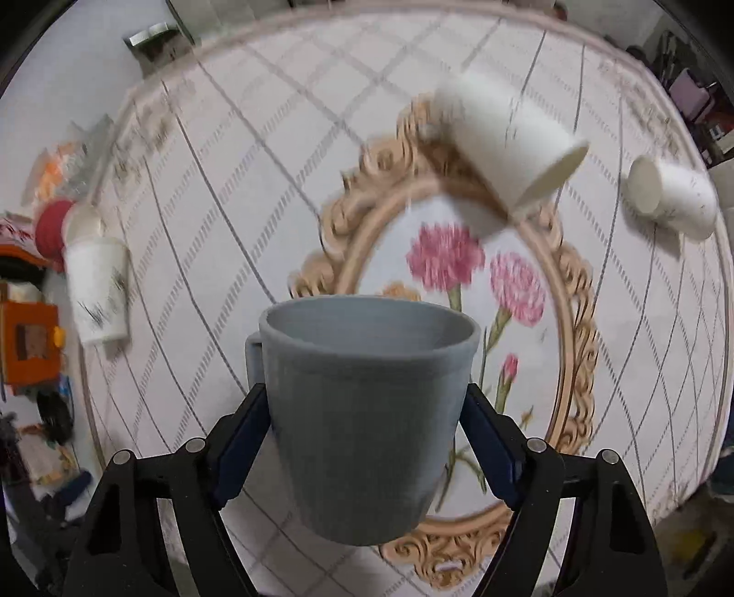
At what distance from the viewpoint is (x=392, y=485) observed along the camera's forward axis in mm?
85

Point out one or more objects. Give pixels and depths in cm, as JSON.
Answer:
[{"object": "grey cup", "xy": [367, 413], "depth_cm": 7.6}, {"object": "table", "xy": [220, 192], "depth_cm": 19.6}]

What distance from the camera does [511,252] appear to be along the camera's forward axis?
163 millimetres

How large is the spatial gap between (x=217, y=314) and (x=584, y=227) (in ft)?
0.921

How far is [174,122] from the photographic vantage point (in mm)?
218

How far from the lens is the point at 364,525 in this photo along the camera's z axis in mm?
90

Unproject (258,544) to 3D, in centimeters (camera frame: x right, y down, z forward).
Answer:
(-9.2, 20.1, 17.1)

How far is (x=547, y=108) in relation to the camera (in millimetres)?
164

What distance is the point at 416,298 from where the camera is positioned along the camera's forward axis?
0.557 feet

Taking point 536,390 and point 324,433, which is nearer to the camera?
point 324,433

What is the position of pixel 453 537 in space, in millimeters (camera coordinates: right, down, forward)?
(66, 167, 152)

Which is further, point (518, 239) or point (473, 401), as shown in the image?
point (518, 239)

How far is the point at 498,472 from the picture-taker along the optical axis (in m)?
0.072

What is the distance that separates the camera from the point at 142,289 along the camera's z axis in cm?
20.2

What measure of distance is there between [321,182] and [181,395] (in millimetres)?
198

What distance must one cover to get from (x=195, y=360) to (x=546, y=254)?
266mm

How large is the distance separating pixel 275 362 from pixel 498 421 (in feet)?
0.253

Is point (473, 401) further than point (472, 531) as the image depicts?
No
